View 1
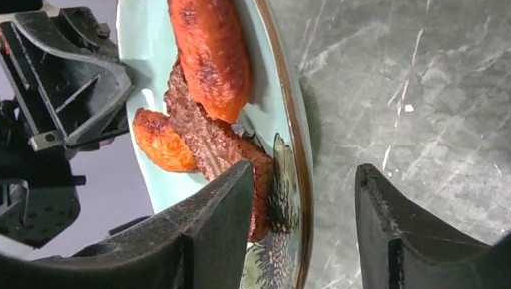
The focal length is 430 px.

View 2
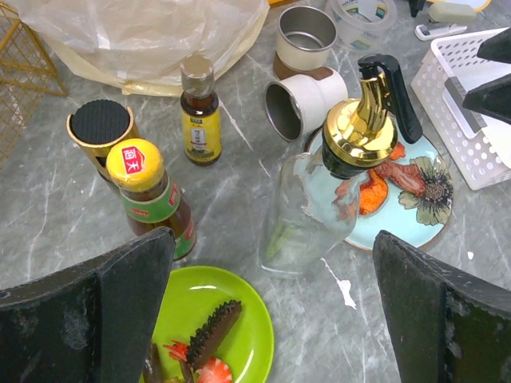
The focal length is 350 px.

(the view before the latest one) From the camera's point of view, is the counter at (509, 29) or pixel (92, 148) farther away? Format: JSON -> {"value": "pixel (92, 148)"}
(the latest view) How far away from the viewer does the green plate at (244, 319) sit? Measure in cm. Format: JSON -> {"value_cm": 36.0}
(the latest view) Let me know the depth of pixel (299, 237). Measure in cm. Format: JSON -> {"value_cm": 23.5}
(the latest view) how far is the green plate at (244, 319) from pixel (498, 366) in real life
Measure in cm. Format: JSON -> {"value_cm": 32.3}
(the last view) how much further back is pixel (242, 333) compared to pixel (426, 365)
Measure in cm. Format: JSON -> {"value_cm": 26.8}
